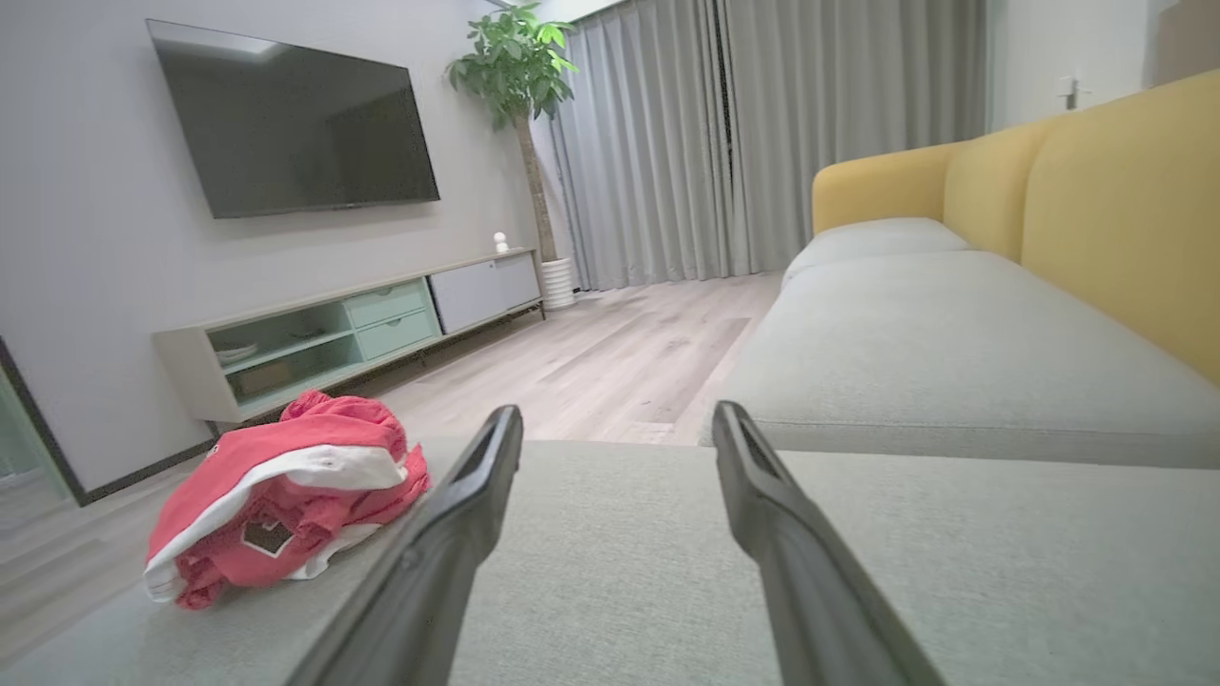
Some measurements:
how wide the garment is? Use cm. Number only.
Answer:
13.5
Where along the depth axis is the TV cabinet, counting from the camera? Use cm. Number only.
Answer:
201.4
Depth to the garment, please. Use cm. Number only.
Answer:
33.4
